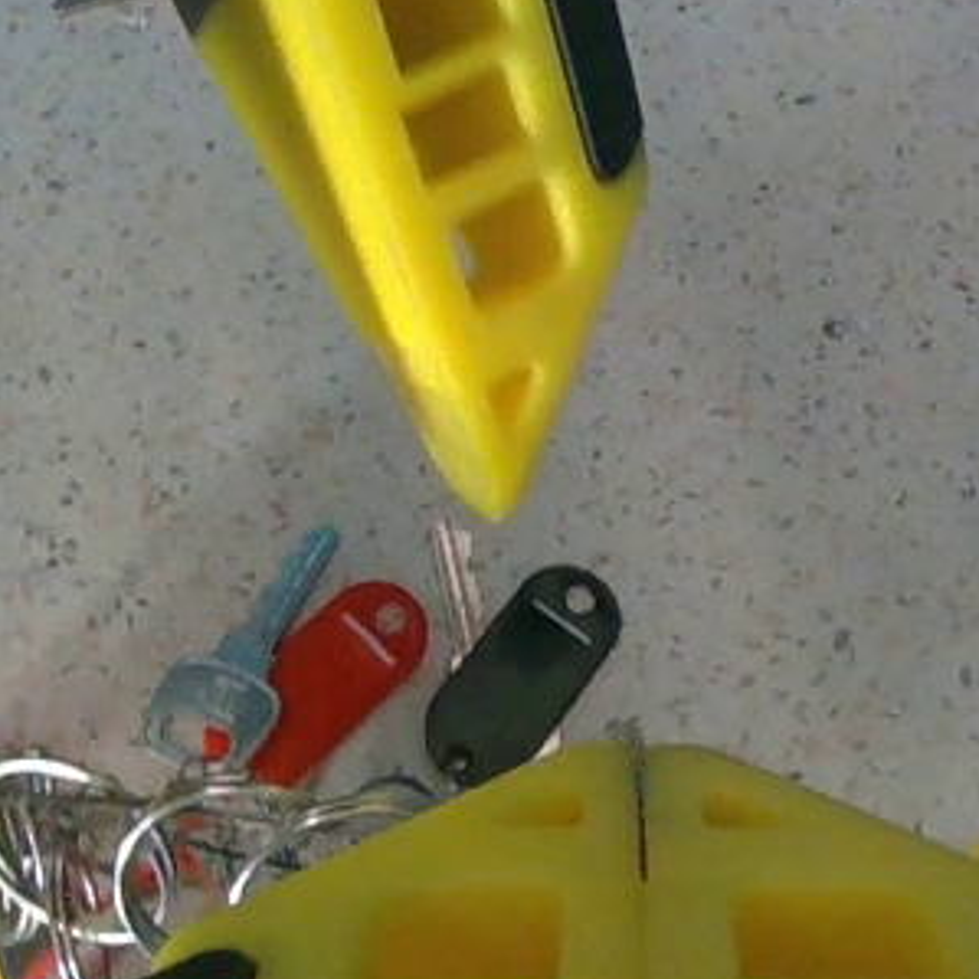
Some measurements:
To spot the red-headed key seen at column 332, row 666 near the beginning of an edge-to-edge sweep of the photo, should the sweep begin at the left or right edge?
A: right
B: left
=> B
Would the red-headed key seen at column 332, row 666 appear on the left or right if this photo were shown mirrored?
A: left
B: right
=> B
